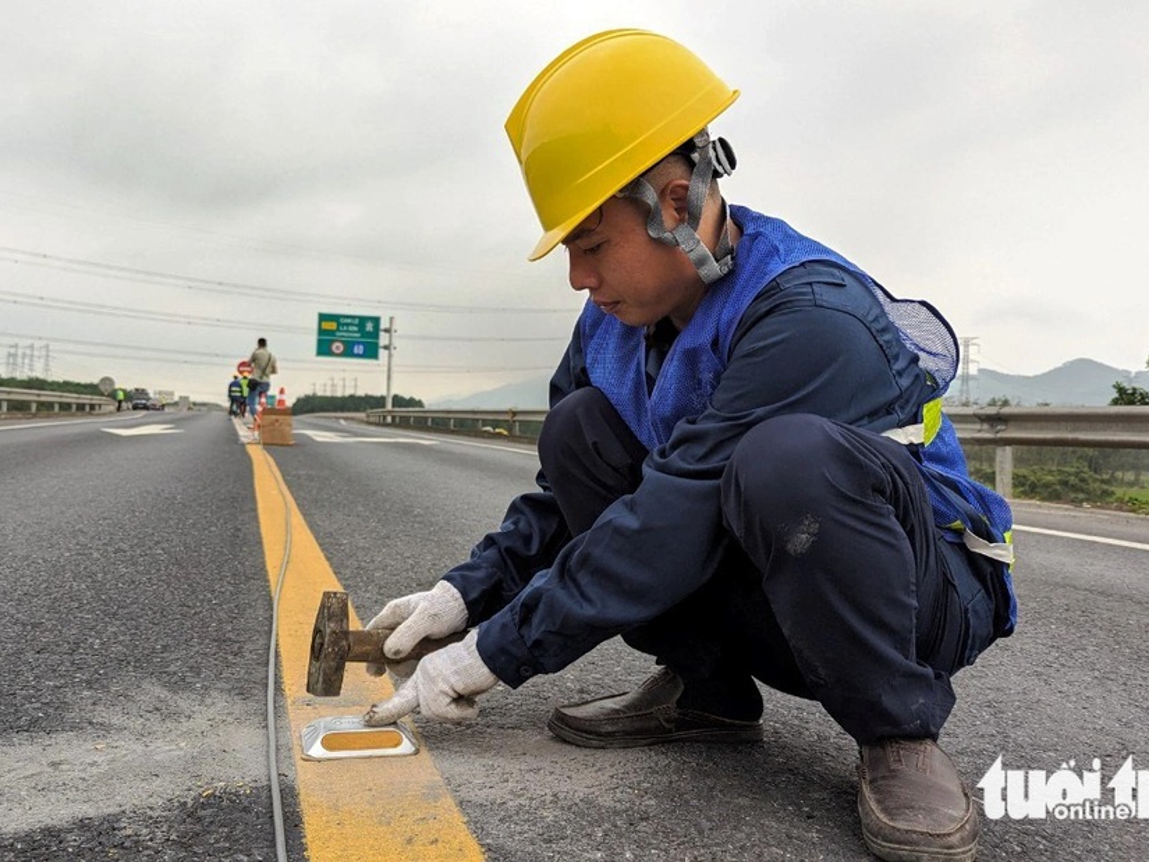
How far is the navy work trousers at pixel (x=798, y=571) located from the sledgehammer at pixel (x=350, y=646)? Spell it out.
Sixty-one centimetres.
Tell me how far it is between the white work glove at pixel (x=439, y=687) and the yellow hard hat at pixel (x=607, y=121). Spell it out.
Seventy-five centimetres.
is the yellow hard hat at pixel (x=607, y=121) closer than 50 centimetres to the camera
No.
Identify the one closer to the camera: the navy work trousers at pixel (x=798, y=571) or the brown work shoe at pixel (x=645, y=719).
The navy work trousers.
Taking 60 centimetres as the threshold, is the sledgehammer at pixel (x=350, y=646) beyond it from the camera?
Yes.
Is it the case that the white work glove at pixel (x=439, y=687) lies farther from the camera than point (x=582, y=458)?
No.
